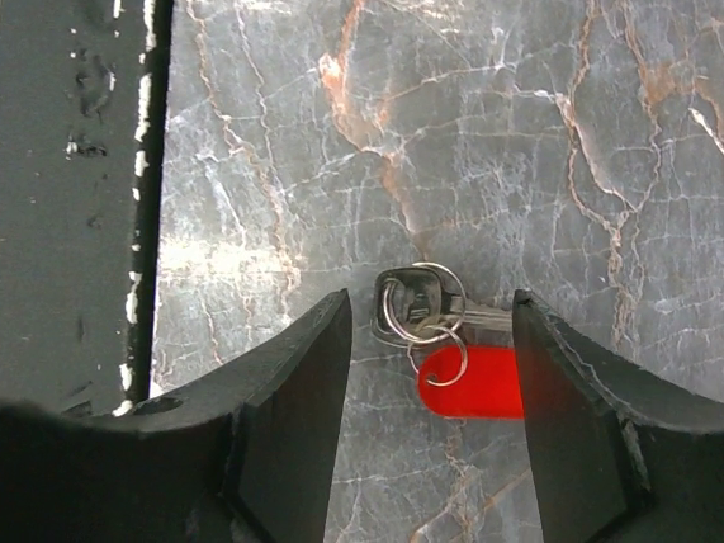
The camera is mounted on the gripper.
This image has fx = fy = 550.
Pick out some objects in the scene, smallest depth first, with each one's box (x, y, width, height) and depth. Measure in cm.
silver metal key: [448, 296, 64, 36]; 16.1 cm
red plastic tag: [417, 345, 107, 75]; 16.1 cm

